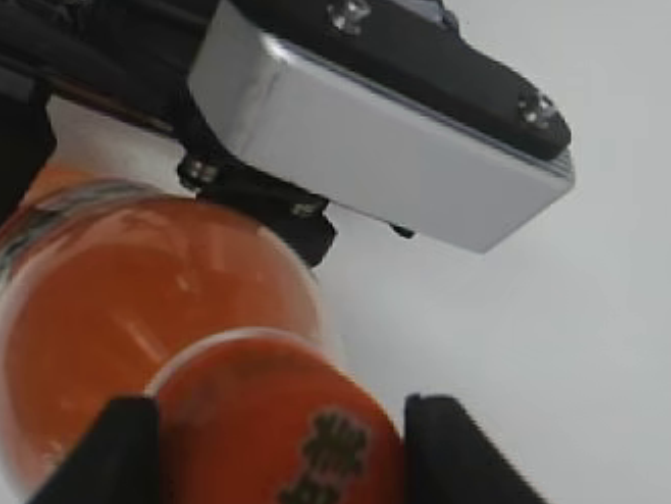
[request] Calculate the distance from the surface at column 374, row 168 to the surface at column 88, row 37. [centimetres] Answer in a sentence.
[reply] Going straight from the surface at column 374, row 168 to the surface at column 88, row 37 covers 8.2 cm.
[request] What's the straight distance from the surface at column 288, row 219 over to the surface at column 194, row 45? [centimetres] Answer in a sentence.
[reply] Measured point to point, the surface at column 288, row 219 and the surface at column 194, row 45 are 5.8 cm apart.
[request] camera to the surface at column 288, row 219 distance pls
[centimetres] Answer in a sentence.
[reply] Measured from the camera, the surface at column 288, row 219 is 25.5 cm away.
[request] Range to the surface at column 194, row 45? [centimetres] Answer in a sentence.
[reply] The camera sees the surface at column 194, row 45 at a depth of 21.4 cm.
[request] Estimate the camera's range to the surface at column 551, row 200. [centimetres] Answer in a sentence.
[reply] The estimated depth of the surface at column 551, row 200 from the camera is 18.7 cm.
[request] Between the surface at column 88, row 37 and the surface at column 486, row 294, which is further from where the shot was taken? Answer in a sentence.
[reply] Comparing the surface at column 88, row 37 and the surface at column 486, row 294, the more distant object is the surface at column 486, row 294.
